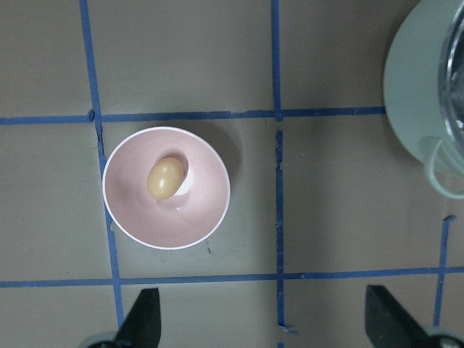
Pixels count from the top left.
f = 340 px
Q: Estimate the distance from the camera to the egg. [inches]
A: 16.5
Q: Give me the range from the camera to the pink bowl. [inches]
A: 17.8
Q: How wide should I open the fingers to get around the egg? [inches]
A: 2.3
